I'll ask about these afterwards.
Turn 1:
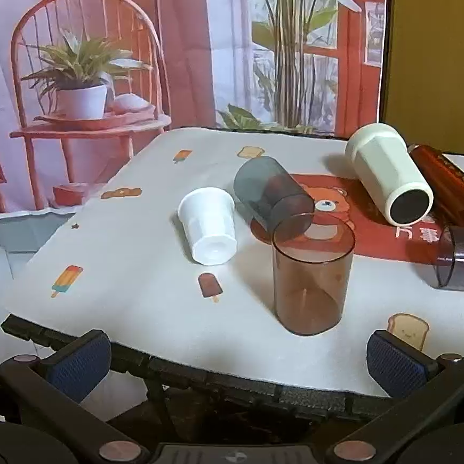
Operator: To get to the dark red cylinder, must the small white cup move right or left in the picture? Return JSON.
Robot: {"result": "right"}
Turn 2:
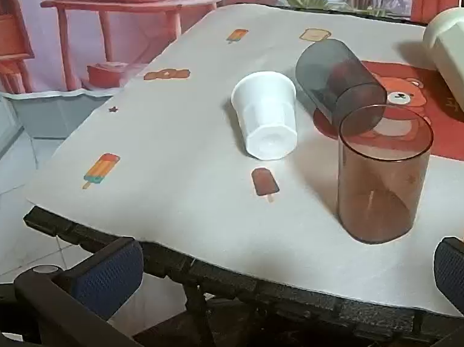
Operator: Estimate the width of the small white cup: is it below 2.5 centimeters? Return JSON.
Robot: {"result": false}
